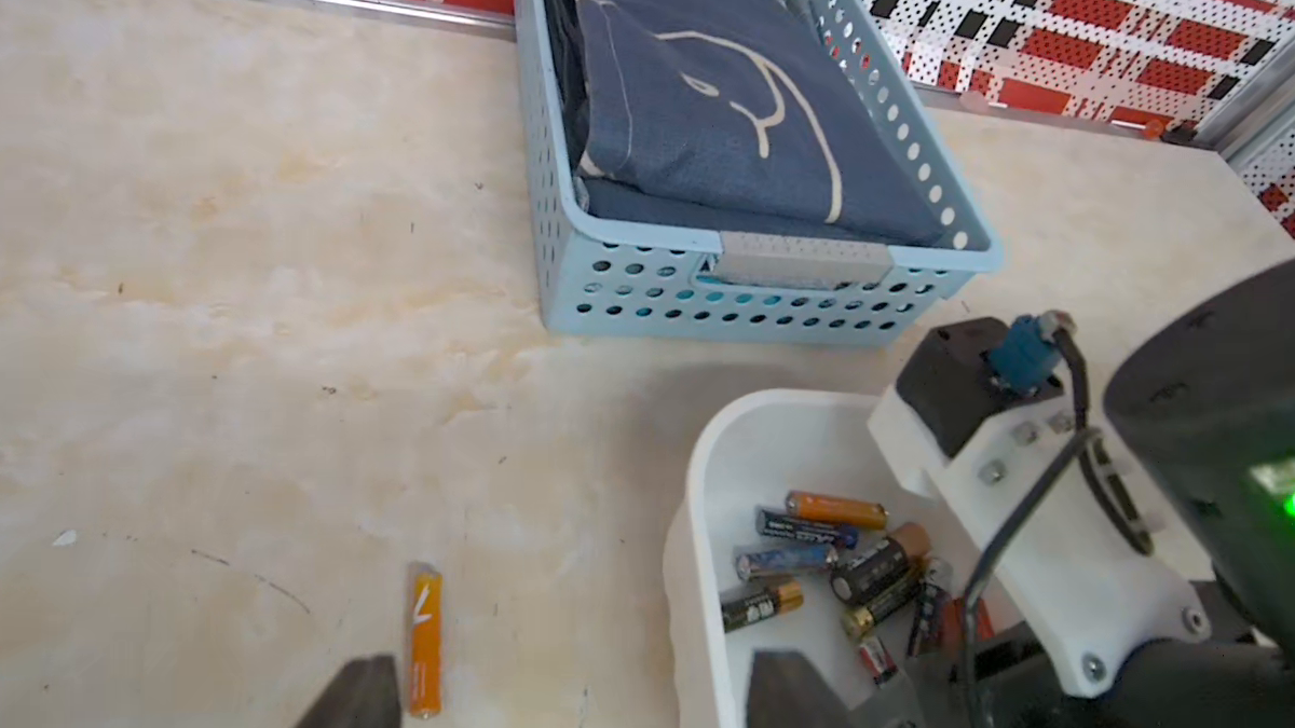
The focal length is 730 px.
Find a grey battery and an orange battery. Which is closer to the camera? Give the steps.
Grey battery: at (786, 527), depth ≈ 31.0 cm
Orange battery: at (425, 595), depth ≈ 26.0 cm
Comparison: 26.0 < 31.0
Answer: orange battery
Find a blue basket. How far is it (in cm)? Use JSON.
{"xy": [627, 276], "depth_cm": 31.8}
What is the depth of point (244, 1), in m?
0.449
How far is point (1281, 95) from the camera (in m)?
0.636
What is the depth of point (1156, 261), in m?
0.514
